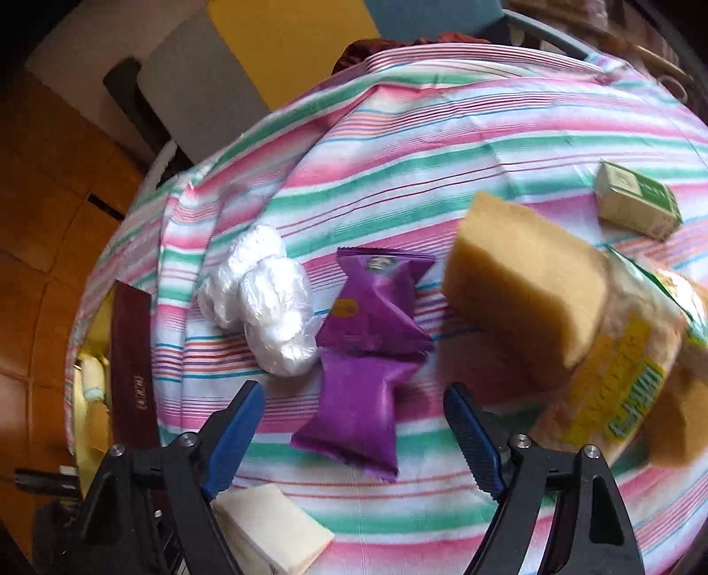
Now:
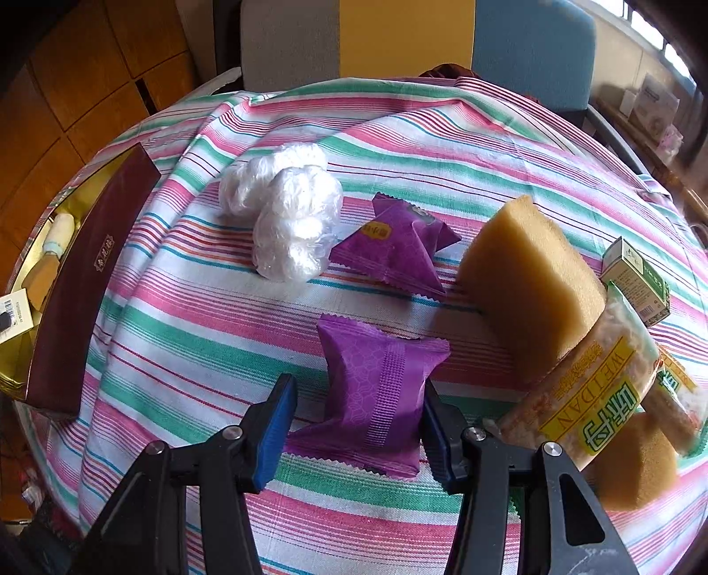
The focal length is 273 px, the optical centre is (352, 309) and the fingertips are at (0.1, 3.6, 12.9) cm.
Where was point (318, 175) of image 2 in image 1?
[273, 268]
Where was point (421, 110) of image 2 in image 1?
[345, 119]
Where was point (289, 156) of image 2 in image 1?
[241, 257]
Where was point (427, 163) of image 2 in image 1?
[375, 177]
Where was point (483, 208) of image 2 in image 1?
[449, 202]
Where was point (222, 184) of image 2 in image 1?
[201, 306]
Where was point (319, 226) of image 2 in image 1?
[298, 316]
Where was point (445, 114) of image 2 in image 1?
[370, 109]
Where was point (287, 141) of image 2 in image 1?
[239, 218]
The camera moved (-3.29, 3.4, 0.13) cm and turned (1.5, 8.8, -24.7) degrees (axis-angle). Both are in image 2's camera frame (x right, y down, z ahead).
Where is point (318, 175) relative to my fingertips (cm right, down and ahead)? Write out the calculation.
In image 1: (273, 268)
Lens distortion: small
Without the rotation = (273, 268) rotated by (-1.5, -8.8, 24.7) degrees = (252, 233)
Disparity in x = 252 − 318 = -66 px
Pixels from centre = 252 − 352 = -100 px
Depth = (focal length × move right − pixels from centre × move ahead) ÷ disparity = (273 × (-3.29) − (-100) × 0.13) ÷ (-66) = (-898.17 − (-13)) ÷ (-66) = -885.17 ÷ (-66) = 13.4 cm
Right of the camera ≈ -1.8 cm
Down from the camera ≈ -7.2 cm
From the fingertips = (right, down, depth) − fingertips = (-1.8, -7.2, 13.4) − (0.1, 3.6, 12.9) = (-1.9, -10.8, 0.5) cm
Between the fingers? no
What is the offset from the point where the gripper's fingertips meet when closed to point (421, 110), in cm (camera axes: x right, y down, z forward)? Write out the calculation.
In image 1: (345, 119)
Lens distortion: too large to triangulate
Estimated depth ≈ 20.4 cm
Right of the camera ≈ 6.6 cm
Down from the camera ≈ -19.2 cm
From the fingertips = (right, down, depth) − fingertips = (6.6, -19.2, 20.4) − (0.1, 3.6, 12.9) = (6.5, -22.8, 7.5) cm
Between the fingers? no
